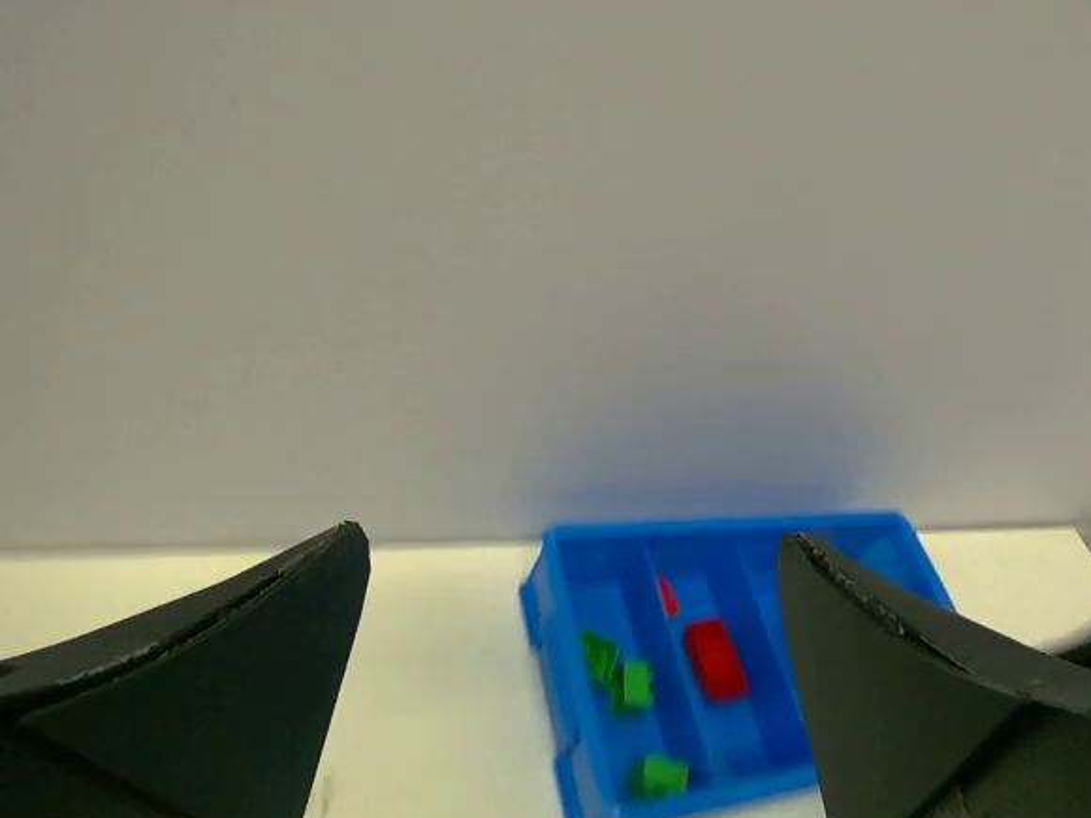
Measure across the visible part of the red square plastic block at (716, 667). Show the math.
Real size ≈ 6.2 cm
Endpoints: (700, 620), (728, 698)
Apparent size = √((728 − 700)² + (698 − 620)²) = 83 px
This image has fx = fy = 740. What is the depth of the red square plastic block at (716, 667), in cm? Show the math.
Distance = focal length × real size ÷ apparent size = 740 × 6.2 ÷ 83 = 55.3 cm
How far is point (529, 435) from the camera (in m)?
0.497
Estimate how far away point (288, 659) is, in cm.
11.3
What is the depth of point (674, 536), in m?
0.562
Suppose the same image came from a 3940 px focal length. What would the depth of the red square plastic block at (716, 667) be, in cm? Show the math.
Distance = focal length × real size ÷ apparent size = 3940 × 6.2 ÷ 83 = 294.3 cm
